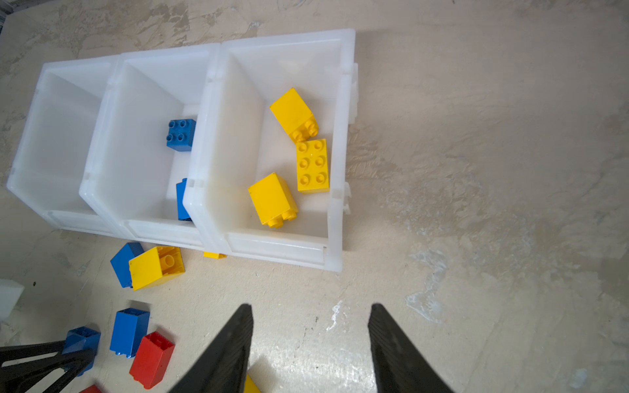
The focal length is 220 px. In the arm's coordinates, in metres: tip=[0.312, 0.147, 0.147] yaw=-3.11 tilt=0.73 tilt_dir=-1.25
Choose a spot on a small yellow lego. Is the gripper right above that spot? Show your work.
Small yellow lego: at (274, 202)
Where the gripper would land: (341, 279)
Gap right in the picture ≈ -0.058 m
Gap up in the picture ≈ 0.068 m
Picture right, in the arm's axes = (cos(yaw), sin(yaw)) = (cos(-3.11), sin(-3.11)) = (-1.000, -0.032)
Picture up, in the arm's axes = (-sin(yaw), cos(yaw)) = (0.032, -1.000)
Move = gap right × picture right + gap up × picture up = -0.058 × (-1.000, -0.032) + 0.068 × (0.032, -1.000) = (0.060, -0.066) m
Target = tip + move = (0.312, 0.147) + (0.060, -0.066) = (0.372, 0.081) m
Length of the move = √(0.060² + (-0.066)²) = 0.089 m
Lined up (within 0.02 m)? 0.089 ≥ 0.02, so no
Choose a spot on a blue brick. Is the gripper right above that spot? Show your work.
Blue brick: at (132, 250)
Where the gripper would land: (341, 279)
Gap right in the picture ≈ -0.248 m
Gap up in the picture ≈ 0.026 m
Picture right, in the arm's axes = (cos(yaw), sin(yaw)) = (cos(-3.11), sin(-3.11)) = (-1.000, -0.032)
Picture up, in the arm's axes = (-sin(yaw), cos(yaw)) = (0.032, -1.000)
Move = gap right × picture right + gap up × picture up = -0.248 × (-1.000, -0.032) + 0.026 × (0.032, -1.000) = (0.249, -0.018) m
Target = tip + move = (0.312, 0.147) + (0.249, -0.018) = (0.561, 0.129) m
Length of the move = √(0.249² + (-0.018)²) = 0.250 m
Lined up (within 0.02 m)? 0.250 ≥ 0.02, so no
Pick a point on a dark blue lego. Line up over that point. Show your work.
Dark blue lego: at (132, 320)
Where the gripper would land: (341, 279)
Gap right in the picture ≈ -0.235 m
Gap up in the picture ≈ -0.046 m
Picture right, in the arm's axes = (cos(yaw), sin(yaw)) = (cos(-3.11), sin(-3.11)) = (-1.000, -0.032)
Picture up, in the arm's axes = (-sin(yaw), cos(yaw)) = (0.032, -1.000)
Move = gap right × picture right + gap up × picture up = -0.235 × (-1.000, -0.032) + (-0.046) × (0.032, -1.000) = (0.234, 0.054) m
Target = tip + move = (0.312, 0.147) + (0.234, 0.054) = (0.546, 0.201) m
Length of the move = √(0.234² + 0.054²) = 0.240 m
Lined up before the move (within 0.02 m)? 0.240 ≥ 0.02, so no
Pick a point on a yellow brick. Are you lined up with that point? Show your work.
Yellow brick: at (313, 177)
Where the gripper would land: (341, 279)
Gap right in the picture ≈ -0.022 m
Gap up in the picture ≈ 0.092 m
Picture right, in the arm's axes = (cos(yaw), sin(yaw)) = (cos(-3.11), sin(-3.11)) = (-1.000, -0.032)
Picture up, in the arm's axes = (-sin(yaw), cos(yaw)) = (0.032, -1.000)
Move = gap right × picture right + gap up × picture up = -0.022 × (-1.000, -0.032) + 0.092 × (0.032, -1.000) = (0.025, -0.091) m
Target = tip + move = (0.312, 0.147) + (0.025, -0.091) = (0.337, 0.056) m
Length of the move = √(0.025² + (-0.091)²) = 0.094 m
Lined up (within 0.02 m)? 0.094 ≥ 0.02, so no
